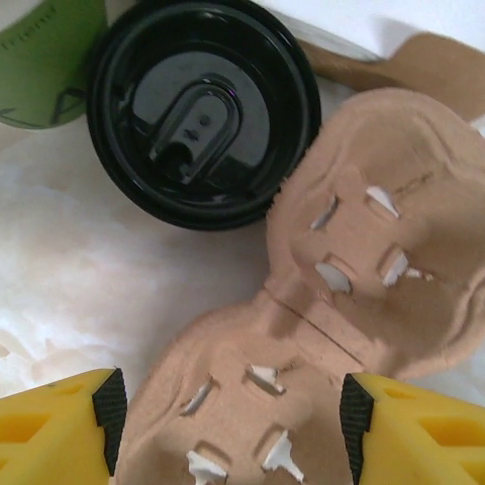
Operator: Going by the photo, to move the carrier at 369,272 to where the round black lid at 198,111 is, would you go right or left?
Robot: left
Operator: Considering only the image's vertical axis, to reach the round black lid at 198,111, which way does the carrier at 369,272 need to move?
Robot: up
